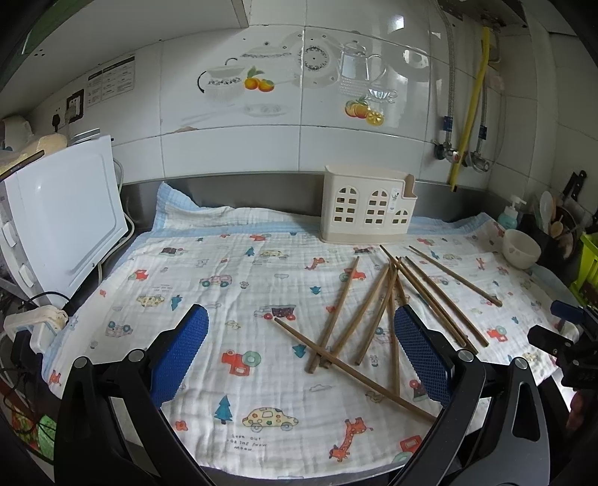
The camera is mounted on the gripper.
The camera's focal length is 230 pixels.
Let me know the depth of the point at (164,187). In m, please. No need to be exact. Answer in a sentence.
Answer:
From where the picture was taken, the point at (164,187) is about 0.44 metres away.
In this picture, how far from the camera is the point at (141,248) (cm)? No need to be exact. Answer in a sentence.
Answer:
From the viewpoint of this photo, the point at (141,248) is 40 centimetres away.
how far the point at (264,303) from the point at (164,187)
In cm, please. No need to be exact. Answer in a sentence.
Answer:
The vector from the point at (264,303) to the point at (164,187) has a length of 35 centimetres.
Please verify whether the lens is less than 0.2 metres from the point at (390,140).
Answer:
No.
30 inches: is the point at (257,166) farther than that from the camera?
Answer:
No.
